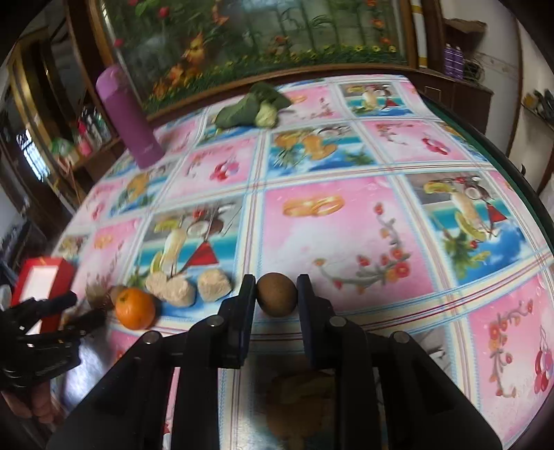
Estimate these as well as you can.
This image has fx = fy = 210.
lens-to-surface at column 232, row 207 distance (m):
0.208
distance from camera to the surface at column 281, row 81 (m):
0.934
depth to the surface at column 203, row 203 (m):
0.224
the surface at column 348, row 84/the surface at column 337, row 149 farther from lens:
surface at column 348, row 84
distance camera to the surface at column 448, row 215 (m):
0.142
d(the surface at column 203, row 203, the surface at column 348, row 84) (m):
0.372
the surface at column 250, row 188 z distance from camera (m):
0.222
